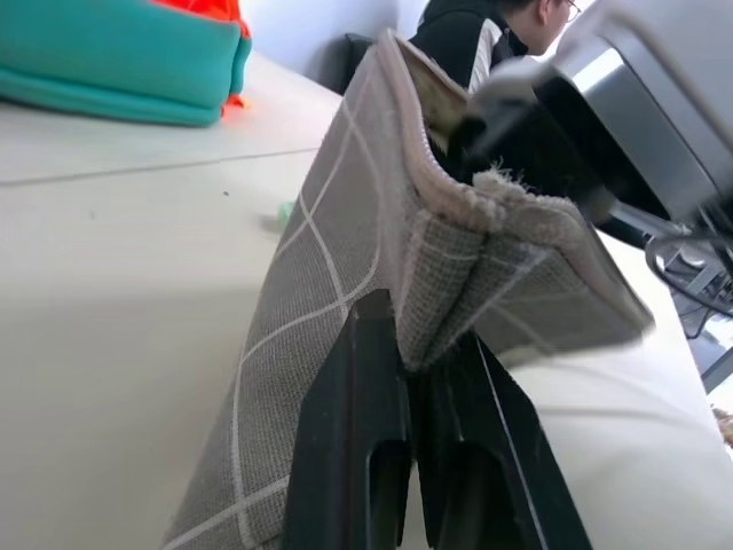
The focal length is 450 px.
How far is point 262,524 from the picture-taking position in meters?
0.078

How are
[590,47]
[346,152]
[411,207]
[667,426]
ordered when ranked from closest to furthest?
[411,207] < [590,47] < [346,152] < [667,426]

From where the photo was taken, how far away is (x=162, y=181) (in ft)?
0.953

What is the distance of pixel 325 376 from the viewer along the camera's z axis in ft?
0.214

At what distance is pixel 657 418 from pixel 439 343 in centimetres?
28.0

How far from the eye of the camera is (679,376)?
0.334 meters

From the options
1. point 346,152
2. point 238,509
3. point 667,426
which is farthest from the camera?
point 667,426

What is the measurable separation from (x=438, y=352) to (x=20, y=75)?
1.136 feet

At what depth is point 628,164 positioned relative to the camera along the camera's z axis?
0.113 metres

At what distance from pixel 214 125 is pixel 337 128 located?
0.310 meters

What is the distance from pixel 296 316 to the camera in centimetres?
11.5

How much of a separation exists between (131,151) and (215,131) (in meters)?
0.109

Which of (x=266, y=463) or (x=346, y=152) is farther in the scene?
(x=346, y=152)

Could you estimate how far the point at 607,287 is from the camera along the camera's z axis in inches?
3.21

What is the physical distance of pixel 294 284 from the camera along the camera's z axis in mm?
127

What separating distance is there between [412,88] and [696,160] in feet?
0.235

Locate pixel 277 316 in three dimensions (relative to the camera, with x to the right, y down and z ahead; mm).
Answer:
(-23, 11, 122)

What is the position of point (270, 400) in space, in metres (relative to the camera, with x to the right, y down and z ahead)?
(-0.020, 0.027, 0.098)

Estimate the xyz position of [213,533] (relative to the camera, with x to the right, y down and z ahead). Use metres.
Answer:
(-0.029, 0.051, 0.088)

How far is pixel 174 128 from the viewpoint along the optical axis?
1.214ft

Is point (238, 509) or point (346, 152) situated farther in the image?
point (346, 152)

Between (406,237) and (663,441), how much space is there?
274 mm

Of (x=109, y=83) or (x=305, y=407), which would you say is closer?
(x=305, y=407)
